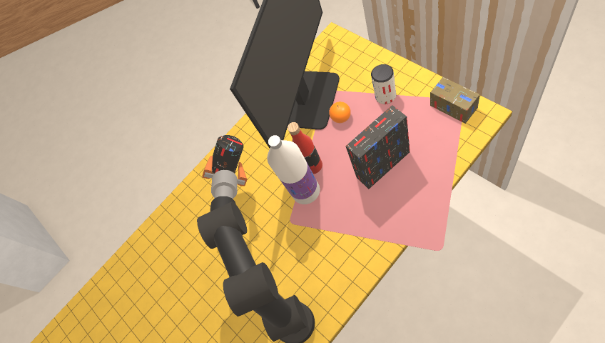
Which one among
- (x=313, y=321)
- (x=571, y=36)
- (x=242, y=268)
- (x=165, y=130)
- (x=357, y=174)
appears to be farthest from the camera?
(x=165, y=130)

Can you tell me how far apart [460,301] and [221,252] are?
1.368 m

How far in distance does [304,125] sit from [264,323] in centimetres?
63.9

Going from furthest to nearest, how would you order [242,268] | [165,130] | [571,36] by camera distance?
[165,130]
[571,36]
[242,268]

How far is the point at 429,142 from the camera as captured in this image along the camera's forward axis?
1.304 meters

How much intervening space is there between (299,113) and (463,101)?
1.664 ft

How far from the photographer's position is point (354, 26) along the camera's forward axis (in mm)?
2782

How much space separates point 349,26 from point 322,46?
132.8 centimetres

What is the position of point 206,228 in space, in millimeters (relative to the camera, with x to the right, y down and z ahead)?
(-219, 129, 1011)

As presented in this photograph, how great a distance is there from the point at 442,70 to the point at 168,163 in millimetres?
1715

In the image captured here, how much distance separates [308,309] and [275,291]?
0.268 meters

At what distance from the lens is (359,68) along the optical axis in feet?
4.871

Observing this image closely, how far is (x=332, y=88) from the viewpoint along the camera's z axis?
146.4cm

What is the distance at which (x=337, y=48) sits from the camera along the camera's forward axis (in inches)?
60.82

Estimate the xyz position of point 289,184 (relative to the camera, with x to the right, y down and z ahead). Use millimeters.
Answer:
(-36, 36, 1196)

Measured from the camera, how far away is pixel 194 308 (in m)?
1.271

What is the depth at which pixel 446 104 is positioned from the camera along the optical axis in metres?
1.288

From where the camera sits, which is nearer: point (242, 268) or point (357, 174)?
point (242, 268)

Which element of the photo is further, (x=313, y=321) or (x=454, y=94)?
(x=454, y=94)

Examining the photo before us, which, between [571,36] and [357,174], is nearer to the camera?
[357,174]

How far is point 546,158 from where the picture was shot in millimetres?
2125

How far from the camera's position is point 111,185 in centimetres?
273.1

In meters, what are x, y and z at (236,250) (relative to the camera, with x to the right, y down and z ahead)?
(-0.143, 0.171, 0.961)
